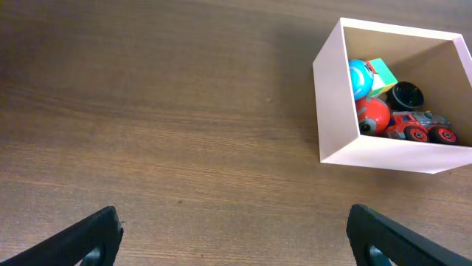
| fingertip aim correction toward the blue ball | Right by 0.17 m / up by 0.01 m |
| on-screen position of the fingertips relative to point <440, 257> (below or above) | Above |
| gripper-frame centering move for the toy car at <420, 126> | Right by 0.26 m / down by 0.07 m |
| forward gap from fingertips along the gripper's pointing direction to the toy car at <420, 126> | 0.23 m |
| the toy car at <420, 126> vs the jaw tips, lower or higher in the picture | Higher |
